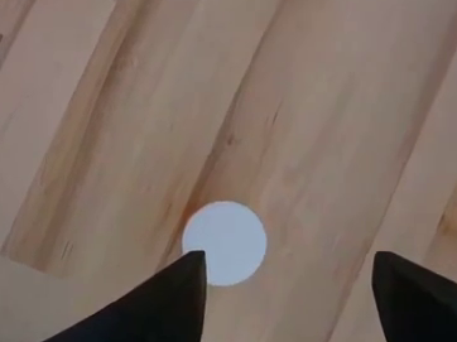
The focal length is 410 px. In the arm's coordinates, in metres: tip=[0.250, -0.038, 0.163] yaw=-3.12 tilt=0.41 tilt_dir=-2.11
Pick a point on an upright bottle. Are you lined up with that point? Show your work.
Upright bottle: pixel (226, 241)
Where the gripper would land: (231, 237)
Offset right in the image ≈ -0.003 m
Offset up in the image ≈ -0.002 m
Image right, in the arm's axes = (cos(yaw), sin(yaw)) = (cos(-3.12), sin(-3.12)) = (-1.000, -0.022)
Image up, in the arm's axes = (-sin(yaw), cos(yaw)) = (0.022, -1.000)
Move = offset right × image right + offset up × image up = -0.003 × (-1.000, -0.022) + (-0.002) × (0.022, -1.000) = (0.003, 0.002) m
Goal = tip + move = (0.250, -0.038) + (0.003, 0.002) = (0.253, -0.036) m
Length of the move = √(0.003² + 0.002²) = 0.004 m
Lined up (within 0.02 m)? 0.004 < 0.02, so yes
